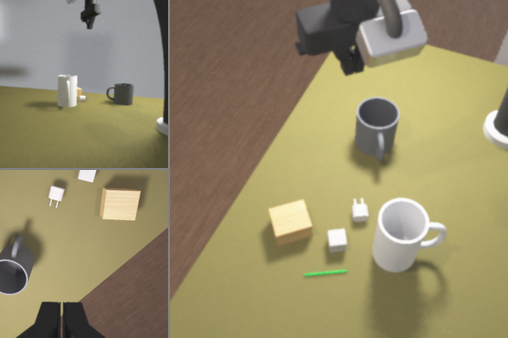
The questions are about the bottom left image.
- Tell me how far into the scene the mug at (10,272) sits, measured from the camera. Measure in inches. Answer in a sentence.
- Looking through the camera, the mug at (10,272) is about 17.2 in away.
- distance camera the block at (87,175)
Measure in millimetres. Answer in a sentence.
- The block at (87,175) is at a depth of 348 mm.
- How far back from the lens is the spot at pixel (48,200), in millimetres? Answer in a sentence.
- The spot at pixel (48,200) lies at roughly 384 mm from the camera.
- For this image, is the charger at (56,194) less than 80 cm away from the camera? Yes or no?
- yes
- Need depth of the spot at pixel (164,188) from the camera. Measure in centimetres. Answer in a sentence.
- Along the camera's viewing axis, the spot at pixel (164,188) is 39.7 cm out.
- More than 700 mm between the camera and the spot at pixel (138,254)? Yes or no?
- yes
